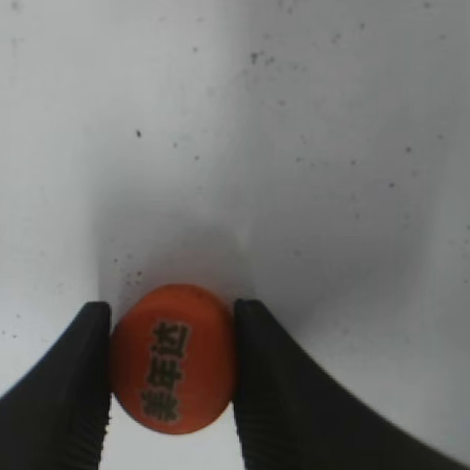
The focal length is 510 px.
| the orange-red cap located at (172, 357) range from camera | 4 in. |
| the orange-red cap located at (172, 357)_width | 1 in. |
